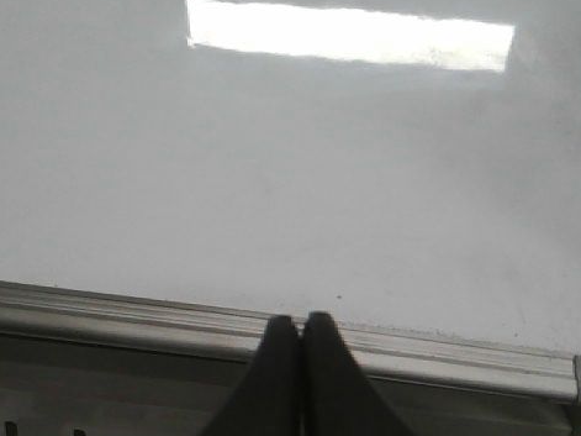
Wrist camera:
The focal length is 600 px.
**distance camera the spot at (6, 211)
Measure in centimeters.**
28.2 cm

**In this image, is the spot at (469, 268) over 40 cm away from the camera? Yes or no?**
No

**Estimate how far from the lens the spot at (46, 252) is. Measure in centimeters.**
27.9 cm

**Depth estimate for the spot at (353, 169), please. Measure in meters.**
0.289 m

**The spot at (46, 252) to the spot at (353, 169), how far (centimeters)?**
14.7 cm

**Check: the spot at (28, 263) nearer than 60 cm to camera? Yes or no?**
Yes

